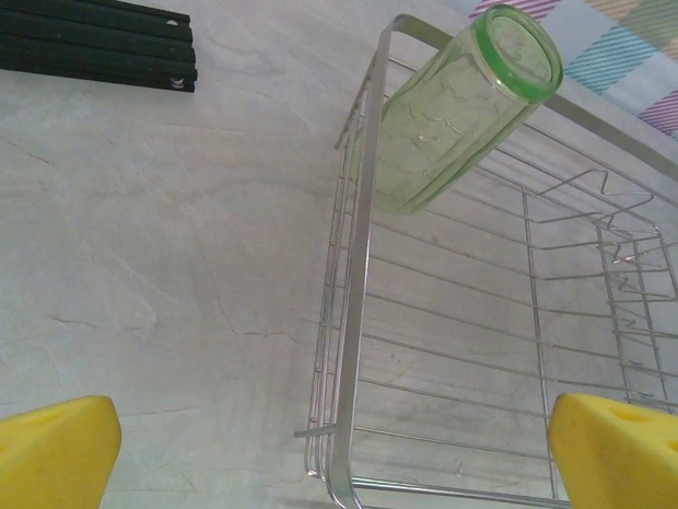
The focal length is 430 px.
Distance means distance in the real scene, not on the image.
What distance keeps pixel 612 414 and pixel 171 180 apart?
0.28 m

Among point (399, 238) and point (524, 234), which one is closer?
point (399, 238)

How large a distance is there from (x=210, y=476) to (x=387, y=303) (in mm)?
172

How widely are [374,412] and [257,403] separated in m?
0.08

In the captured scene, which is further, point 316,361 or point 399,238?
point 399,238

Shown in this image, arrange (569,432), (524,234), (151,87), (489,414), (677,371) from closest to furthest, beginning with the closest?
(569,432)
(151,87)
(489,414)
(524,234)
(677,371)

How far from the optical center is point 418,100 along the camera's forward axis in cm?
26.7

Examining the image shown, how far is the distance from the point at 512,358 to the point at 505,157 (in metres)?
0.23

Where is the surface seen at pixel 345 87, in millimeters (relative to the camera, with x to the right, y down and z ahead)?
(6, -159, 409)

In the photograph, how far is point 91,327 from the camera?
240 mm

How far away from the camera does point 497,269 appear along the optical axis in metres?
0.41

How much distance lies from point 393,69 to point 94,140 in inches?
11.90

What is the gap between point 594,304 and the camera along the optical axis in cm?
45.5

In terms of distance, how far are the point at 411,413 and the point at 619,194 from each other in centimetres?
44.8

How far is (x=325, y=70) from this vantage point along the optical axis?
40.5 cm

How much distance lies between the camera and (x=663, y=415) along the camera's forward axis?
3.11 inches

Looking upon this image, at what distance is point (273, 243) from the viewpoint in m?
0.31

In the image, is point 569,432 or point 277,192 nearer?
point 569,432

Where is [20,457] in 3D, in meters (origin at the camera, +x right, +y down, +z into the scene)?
(-0.049, 0.031, 0.064)

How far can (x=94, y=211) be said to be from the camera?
0.26m

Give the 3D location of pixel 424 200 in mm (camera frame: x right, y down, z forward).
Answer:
(65, -41, 328)

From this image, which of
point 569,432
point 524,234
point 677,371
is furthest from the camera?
point 677,371

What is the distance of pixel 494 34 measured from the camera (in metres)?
0.23
